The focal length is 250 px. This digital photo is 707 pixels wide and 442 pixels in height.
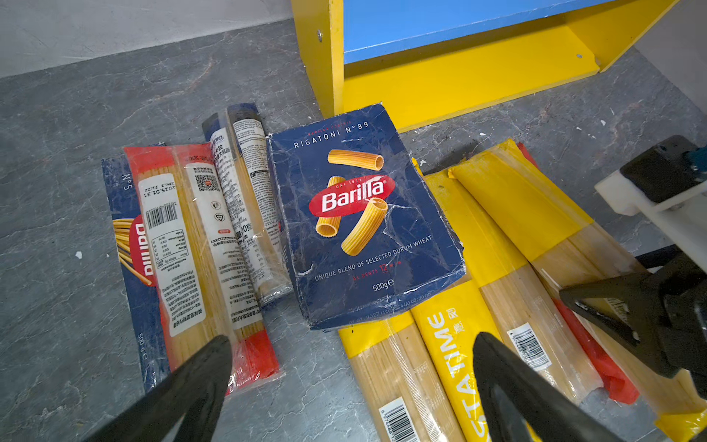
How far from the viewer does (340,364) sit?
268 millimetres

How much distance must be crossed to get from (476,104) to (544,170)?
0.136 metres

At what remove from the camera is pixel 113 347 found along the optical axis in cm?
26.6

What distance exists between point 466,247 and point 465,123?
19.9 centimetres

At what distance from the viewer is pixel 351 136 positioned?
0.279 m

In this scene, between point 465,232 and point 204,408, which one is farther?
point 465,232

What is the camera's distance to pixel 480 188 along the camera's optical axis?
30.2 centimetres

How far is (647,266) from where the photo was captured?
21.2 cm

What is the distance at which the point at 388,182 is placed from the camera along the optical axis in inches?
9.90

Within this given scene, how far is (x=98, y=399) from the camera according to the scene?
249mm

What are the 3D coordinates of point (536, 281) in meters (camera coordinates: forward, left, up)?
(0.286, -0.212, -0.077)

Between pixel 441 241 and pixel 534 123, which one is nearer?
pixel 441 241

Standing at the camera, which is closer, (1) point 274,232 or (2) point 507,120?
(1) point 274,232

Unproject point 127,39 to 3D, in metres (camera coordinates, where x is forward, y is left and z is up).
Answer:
(0.430, 0.393, 0.276)

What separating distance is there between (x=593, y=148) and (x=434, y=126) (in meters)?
0.248

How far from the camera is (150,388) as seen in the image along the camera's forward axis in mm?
225

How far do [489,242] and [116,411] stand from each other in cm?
42.9

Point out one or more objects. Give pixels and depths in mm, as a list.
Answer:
- creased cardboard rigatoni box (363, 214): 240 mm
